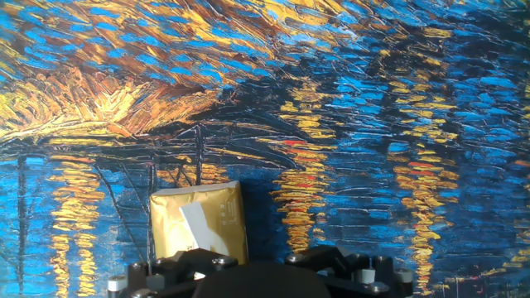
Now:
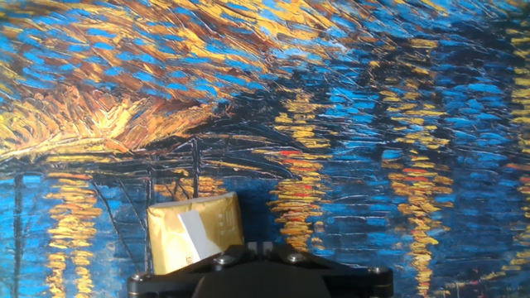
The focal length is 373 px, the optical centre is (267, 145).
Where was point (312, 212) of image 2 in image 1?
[315, 203]
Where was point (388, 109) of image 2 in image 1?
[397, 101]
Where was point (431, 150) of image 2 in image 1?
[438, 144]
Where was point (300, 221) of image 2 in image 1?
[302, 211]
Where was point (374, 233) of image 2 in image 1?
[376, 225]
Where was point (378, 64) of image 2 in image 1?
[388, 53]
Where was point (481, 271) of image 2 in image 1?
[482, 267]
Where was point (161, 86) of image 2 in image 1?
[165, 70]
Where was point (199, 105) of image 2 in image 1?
[204, 91]
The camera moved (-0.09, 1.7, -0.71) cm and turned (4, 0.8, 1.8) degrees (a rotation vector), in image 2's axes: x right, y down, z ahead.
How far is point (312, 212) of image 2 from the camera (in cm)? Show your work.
In image 1: (315, 203)
Lens distortion: small
With the camera's turn undone = (315, 203) rotated by (-4, -0.8, -1.8) degrees = (313, 228)
Shift in y = 228 - 212 = 16 px
Pixels from centre = 228 - 145 = 83 px
Depth = (focal length · move down - pixels from centre · move ahead) / shift = (373 · 1.7 - 83 · (-0.71)) / 16 = (634.1 - (-58.93)) / 16 = 693.03 / 16 = 43.3 cm
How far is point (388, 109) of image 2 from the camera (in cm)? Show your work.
In image 1: (397, 101)
Lens distortion: small
With the camera's turn undone = (397, 101) rotated by (-4, -0.8, -1.8) degrees = (389, 123)
Shift in y = 123 - 109 = 14 px
Pixels from centre = 123 - 145 = -22 px
Depth = (focal length · move down - pixels from centre · move ahead) / shift = (373 · 1.7 - (-22) · (-0.71)) / 14 = (634.1 - 15.62) / 14 = 618.48 / 14 = 44.2 cm
